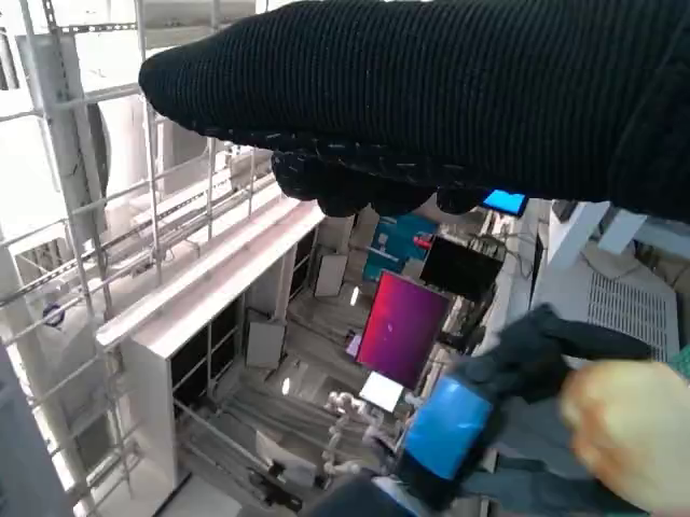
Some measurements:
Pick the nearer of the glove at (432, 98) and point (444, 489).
The glove at (432, 98) is closest.

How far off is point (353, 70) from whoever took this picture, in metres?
Close to 0.100 metres.

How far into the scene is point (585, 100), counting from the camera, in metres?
0.088 metres, roughly.

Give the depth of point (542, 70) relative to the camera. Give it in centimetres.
Somewhere near 8.9 centimetres.

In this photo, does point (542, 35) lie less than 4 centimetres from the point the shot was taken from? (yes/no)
no

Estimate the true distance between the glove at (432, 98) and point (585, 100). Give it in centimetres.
roughly 3.1 centimetres

